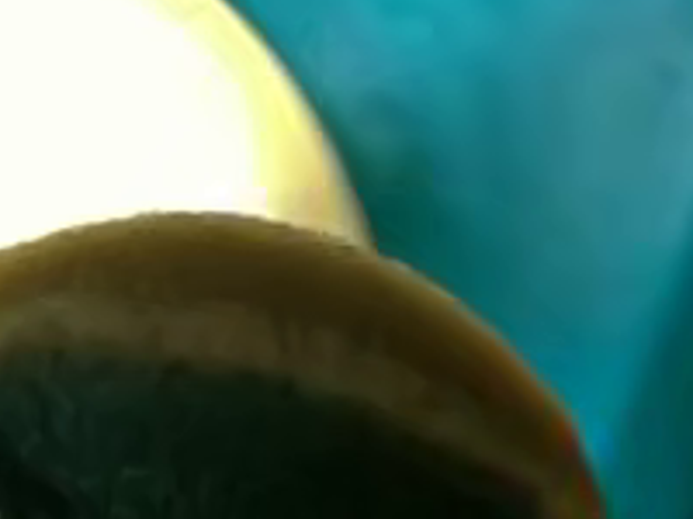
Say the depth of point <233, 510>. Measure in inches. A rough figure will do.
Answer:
Roughly 3 inches
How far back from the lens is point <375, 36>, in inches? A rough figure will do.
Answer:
Roughly 8 inches
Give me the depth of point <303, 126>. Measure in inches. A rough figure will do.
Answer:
Roughly 8 inches
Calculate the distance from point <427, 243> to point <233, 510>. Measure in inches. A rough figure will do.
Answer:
Roughly 6 inches
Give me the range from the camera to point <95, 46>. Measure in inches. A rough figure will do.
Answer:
Roughly 8 inches
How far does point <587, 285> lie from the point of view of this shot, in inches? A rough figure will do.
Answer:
Roughly 8 inches
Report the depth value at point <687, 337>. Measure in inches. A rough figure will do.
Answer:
Roughly 8 inches
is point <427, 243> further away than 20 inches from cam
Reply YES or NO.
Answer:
NO
